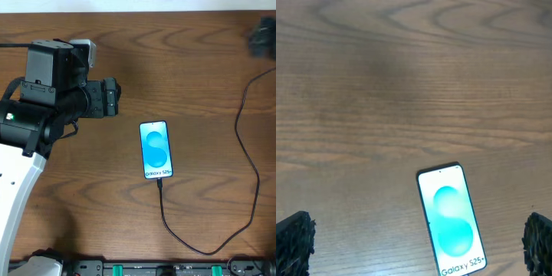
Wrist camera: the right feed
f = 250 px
L/R offset to the phone located at <451, 218> from the tips? Roughly 4.6cm right for the phone located at <451, 218>.
How far must the end effector move forward until its tips are level with the phone located at <451, 218>? 20.9cm from the fingertips.
